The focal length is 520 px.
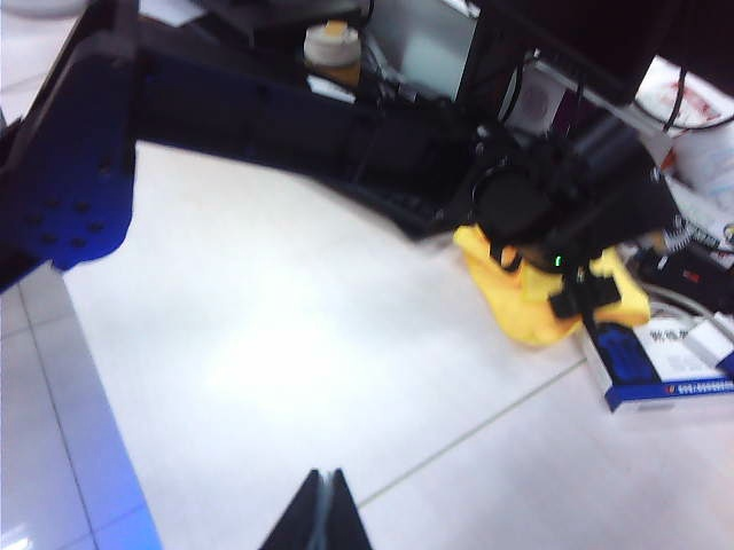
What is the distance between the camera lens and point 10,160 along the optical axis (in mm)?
245

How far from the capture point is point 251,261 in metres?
0.611

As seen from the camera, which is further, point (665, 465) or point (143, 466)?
point (665, 465)

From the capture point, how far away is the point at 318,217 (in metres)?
0.678

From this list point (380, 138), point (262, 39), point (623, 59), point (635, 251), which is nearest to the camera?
point (380, 138)

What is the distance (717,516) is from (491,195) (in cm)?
36.1

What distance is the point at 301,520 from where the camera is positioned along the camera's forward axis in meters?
0.083

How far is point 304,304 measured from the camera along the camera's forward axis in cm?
57.3

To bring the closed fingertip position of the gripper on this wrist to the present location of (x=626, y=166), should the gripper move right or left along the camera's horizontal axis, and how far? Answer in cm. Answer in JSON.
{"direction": "right", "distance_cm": 17.8}

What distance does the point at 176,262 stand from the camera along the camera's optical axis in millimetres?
598

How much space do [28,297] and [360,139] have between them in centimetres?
173.9

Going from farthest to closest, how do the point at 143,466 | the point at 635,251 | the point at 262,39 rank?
the point at 262,39 → the point at 635,251 → the point at 143,466

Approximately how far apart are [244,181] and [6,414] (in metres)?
1.148

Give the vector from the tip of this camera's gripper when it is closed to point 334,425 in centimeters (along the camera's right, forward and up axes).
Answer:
(-2.7, 38.1, -10.2)

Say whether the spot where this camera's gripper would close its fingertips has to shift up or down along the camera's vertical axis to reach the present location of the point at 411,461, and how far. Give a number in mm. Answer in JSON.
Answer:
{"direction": "down", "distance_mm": 128}

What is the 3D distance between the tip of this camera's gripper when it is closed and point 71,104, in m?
0.205

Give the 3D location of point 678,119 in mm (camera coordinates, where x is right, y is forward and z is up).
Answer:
(408, 702, 206)

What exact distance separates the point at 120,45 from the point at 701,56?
644 millimetres

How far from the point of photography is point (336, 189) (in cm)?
71.7

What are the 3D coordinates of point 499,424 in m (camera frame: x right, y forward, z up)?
(0.119, 0.493, -0.143)

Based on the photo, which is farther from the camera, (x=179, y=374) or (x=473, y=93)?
(x=473, y=93)

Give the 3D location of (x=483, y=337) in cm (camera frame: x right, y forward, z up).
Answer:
(11.9, 56.4, -6.9)

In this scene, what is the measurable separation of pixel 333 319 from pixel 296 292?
5.5 cm

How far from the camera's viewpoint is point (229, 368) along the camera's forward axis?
50.8cm

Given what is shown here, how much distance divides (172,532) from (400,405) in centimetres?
21.6

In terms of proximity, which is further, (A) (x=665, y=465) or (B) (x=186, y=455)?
(A) (x=665, y=465)

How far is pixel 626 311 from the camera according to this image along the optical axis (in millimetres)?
540
